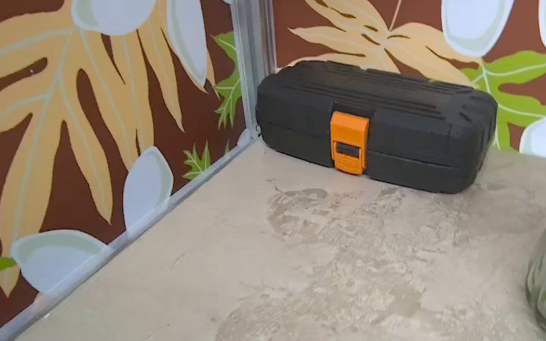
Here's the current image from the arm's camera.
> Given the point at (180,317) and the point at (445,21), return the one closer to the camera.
the point at (180,317)
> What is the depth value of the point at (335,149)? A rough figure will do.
39cm
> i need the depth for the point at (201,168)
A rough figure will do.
51cm
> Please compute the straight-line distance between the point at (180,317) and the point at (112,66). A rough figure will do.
22cm
